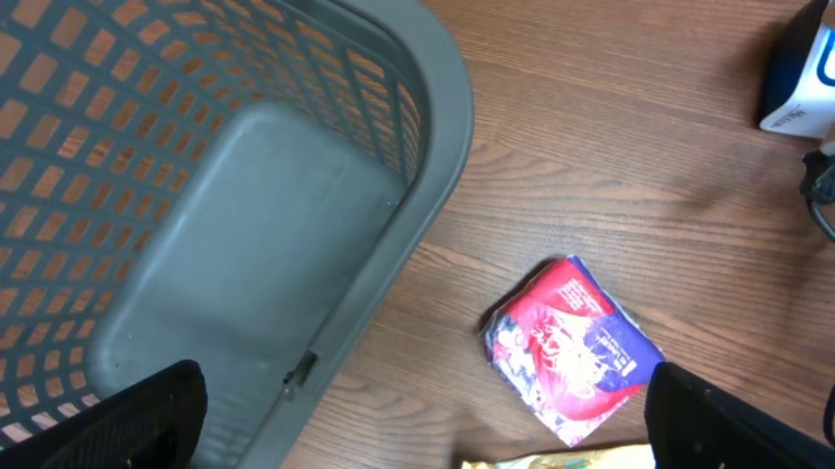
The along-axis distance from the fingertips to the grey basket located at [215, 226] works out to 343 mm.
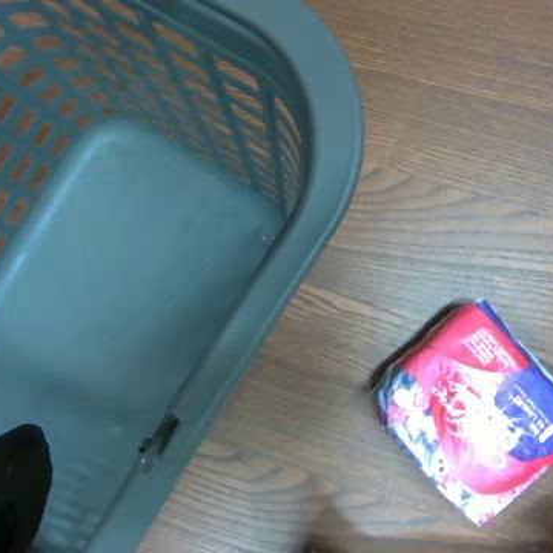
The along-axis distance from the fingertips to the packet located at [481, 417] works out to 221 mm.
